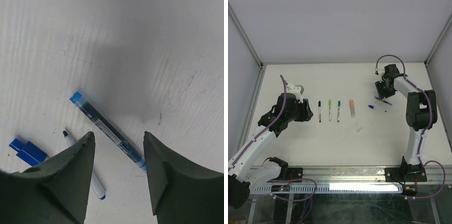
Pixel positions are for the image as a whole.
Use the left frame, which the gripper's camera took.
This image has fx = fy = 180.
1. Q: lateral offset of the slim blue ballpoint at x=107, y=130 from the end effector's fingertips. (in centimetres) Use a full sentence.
The left/right gap between the gripper fingers and the slim blue ballpoint at x=107, y=130 measures 1.1 centimeters to the left.
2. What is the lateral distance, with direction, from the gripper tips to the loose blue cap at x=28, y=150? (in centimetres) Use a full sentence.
To be in line with the loose blue cap at x=28, y=150, the fingertips should slide 8.4 centimeters to the left.
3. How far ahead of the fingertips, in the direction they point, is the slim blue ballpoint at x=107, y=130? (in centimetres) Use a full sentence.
Ignoring sideways offset, the slim blue ballpoint at x=107, y=130 is ahead of the fingertips along the tool axis by 1.0 centimeters.
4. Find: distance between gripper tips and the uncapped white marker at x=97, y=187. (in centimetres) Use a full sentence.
The uncapped white marker at x=97, y=187 lies roughly 7.8 centimeters from the fingertips.
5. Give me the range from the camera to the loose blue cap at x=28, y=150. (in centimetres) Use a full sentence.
The loose blue cap at x=28, y=150 has a depth from the camera of 16.7 centimeters.
